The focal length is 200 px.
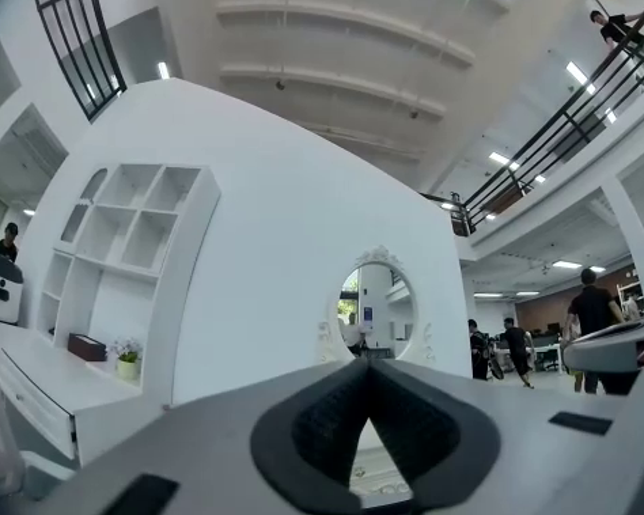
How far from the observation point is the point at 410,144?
17.113 feet

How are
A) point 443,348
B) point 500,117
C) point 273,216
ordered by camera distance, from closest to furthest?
point 443,348, point 273,216, point 500,117

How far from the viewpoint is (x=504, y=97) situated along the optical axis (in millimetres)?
2550

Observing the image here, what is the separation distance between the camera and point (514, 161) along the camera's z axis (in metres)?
2.55

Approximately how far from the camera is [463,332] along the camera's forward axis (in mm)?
1067

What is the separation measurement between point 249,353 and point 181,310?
42.0 cm

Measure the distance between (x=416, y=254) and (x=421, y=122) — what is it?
5311 mm

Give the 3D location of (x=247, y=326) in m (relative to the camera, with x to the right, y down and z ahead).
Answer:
(-0.383, 0.349, 1.021)

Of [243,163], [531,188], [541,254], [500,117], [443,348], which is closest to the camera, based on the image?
[443,348]

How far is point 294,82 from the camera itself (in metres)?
4.05

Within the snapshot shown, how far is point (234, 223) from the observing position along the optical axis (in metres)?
1.23

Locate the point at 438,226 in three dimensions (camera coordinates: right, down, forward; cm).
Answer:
(87.2, -24.1, 137.4)

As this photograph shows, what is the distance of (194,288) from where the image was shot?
1066 millimetres

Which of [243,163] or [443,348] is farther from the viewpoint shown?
[243,163]

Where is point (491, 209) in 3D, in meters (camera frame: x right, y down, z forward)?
(3.258, -0.950, 3.085)

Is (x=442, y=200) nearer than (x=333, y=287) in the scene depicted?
No

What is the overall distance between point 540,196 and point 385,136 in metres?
4.37

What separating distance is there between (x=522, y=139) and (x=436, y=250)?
5.89m

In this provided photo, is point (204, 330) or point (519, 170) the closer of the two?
point (204, 330)

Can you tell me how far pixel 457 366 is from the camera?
0.97m

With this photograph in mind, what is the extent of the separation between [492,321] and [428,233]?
19.884 ft

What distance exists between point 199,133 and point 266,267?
1.38m

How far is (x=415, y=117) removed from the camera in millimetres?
4361
